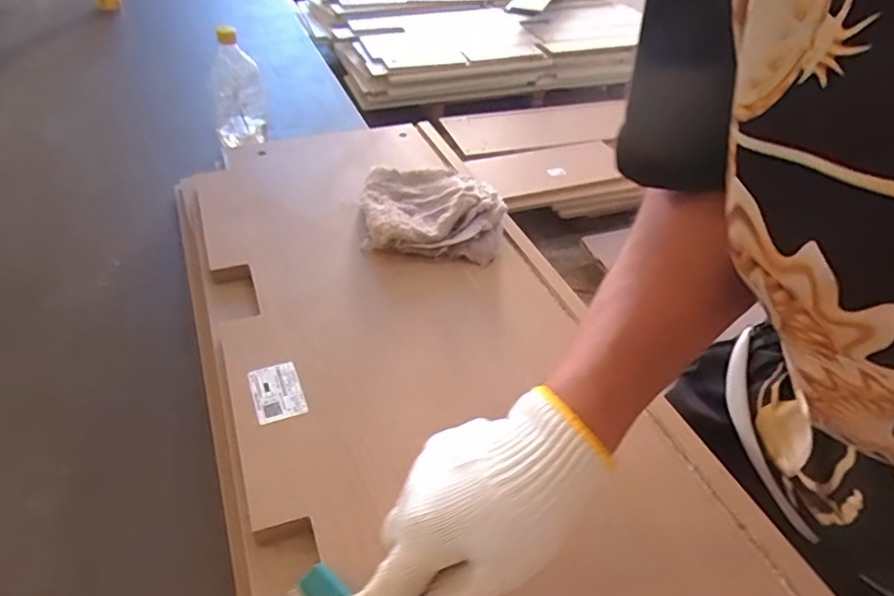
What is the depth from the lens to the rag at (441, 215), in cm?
65.3
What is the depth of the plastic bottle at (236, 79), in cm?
94.2
